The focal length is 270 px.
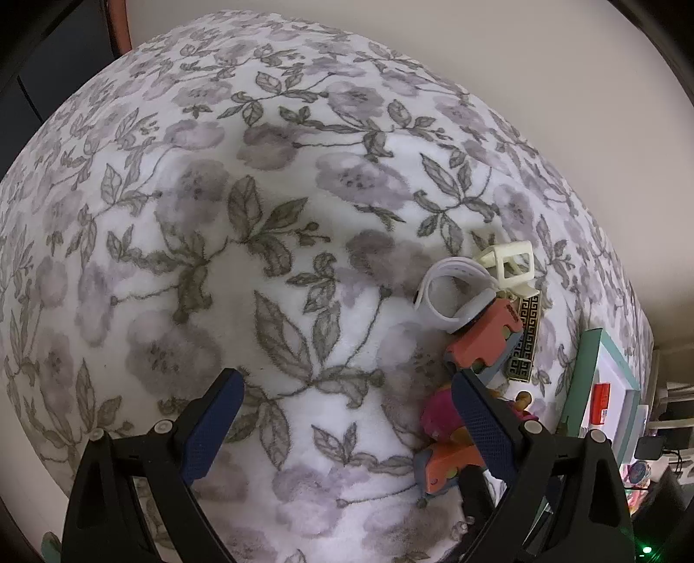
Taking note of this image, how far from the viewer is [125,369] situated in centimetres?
13.1

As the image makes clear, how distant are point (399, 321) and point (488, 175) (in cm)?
18.5

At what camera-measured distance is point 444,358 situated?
17.4 centimetres

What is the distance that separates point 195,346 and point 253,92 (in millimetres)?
251

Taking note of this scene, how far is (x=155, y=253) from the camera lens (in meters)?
0.153

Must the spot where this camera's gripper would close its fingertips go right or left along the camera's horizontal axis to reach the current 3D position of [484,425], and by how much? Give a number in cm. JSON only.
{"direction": "right", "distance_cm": 5.0}

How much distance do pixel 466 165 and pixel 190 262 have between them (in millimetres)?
257

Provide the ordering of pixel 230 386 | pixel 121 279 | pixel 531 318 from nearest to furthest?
pixel 230 386, pixel 121 279, pixel 531 318

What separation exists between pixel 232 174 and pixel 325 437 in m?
0.197

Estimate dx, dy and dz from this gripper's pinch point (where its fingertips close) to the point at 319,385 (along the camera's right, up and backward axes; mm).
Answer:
(-16, -19, -28)

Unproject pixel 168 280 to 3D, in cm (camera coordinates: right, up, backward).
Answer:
(-12.0, 1.2, -15.1)

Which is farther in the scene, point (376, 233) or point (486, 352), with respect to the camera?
point (376, 233)

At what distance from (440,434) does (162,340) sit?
0.604 feet

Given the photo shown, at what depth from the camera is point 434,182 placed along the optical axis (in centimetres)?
21.2

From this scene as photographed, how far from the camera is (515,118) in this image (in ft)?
0.887

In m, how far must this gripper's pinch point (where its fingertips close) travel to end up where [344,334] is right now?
0.039

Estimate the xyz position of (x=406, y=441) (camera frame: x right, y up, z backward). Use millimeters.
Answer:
(41, -97, -160)

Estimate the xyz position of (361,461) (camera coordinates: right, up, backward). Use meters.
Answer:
(0.011, -0.107, -0.151)

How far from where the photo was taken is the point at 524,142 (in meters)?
0.273

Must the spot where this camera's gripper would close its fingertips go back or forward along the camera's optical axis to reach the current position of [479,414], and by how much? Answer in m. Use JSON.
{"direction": "back", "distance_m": 0.047}

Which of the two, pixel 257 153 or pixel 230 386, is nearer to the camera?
pixel 230 386

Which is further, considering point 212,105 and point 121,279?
point 212,105

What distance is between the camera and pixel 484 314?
6.88 inches

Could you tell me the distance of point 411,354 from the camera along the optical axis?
0.174m

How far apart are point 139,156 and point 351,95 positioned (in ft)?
0.728

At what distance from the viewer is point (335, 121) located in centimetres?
20.9

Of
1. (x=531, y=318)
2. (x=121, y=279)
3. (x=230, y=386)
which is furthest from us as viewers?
(x=531, y=318)
